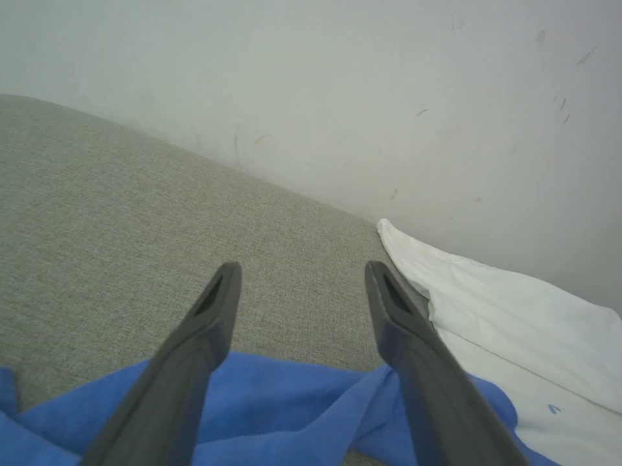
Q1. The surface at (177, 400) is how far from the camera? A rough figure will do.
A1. 6 cm

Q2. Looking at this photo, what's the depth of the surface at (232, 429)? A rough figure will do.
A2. 16 cm

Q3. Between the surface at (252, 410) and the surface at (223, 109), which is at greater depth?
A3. the surface at (223, 109)

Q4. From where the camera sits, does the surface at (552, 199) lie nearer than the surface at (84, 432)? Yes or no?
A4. no

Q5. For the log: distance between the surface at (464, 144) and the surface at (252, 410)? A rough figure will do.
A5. 44 cm

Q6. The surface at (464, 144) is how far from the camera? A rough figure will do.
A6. 45 cm

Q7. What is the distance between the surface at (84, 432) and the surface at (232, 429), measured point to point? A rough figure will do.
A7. 6 cm

